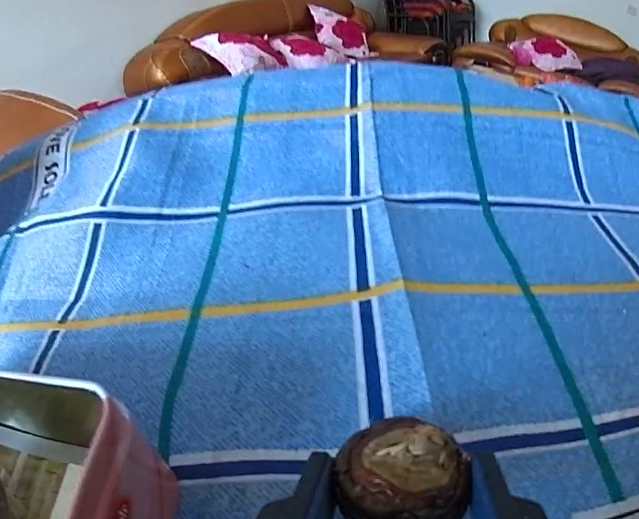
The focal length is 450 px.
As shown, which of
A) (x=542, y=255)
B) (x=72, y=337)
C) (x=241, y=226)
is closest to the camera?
(x=72, y=337)

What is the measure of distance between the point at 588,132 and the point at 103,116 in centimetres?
36.2

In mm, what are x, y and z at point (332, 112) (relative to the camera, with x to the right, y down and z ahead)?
(6, -101, 293)

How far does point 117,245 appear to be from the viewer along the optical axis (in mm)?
242

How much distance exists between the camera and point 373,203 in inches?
9.87

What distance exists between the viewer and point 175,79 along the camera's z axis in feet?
6.605

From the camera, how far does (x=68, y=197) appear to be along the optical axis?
0.876ft

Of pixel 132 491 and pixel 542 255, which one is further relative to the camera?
pixel 542 255

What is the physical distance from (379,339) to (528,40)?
3.472m

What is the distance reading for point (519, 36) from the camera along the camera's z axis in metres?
2.965

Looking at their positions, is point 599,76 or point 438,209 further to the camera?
point 599,76

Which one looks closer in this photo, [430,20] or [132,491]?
[132,491]

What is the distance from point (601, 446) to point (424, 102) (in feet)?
0.804

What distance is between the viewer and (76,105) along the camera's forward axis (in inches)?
77.38

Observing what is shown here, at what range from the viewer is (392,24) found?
3448 mm

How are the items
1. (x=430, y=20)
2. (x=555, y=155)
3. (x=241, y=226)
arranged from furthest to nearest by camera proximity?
(x=430, y=20) → (x=555, y=155) → (x=241, y=226)

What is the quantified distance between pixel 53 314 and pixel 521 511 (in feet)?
0.763

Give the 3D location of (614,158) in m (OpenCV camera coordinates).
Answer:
(0.212, -0.087, 0.272)

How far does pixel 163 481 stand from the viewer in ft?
0.390

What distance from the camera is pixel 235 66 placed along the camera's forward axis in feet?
6.413

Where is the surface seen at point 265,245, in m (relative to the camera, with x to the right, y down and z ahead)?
(-0.028, -0.008, 0.233)

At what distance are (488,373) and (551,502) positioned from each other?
55mm

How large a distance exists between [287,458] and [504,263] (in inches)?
5.63
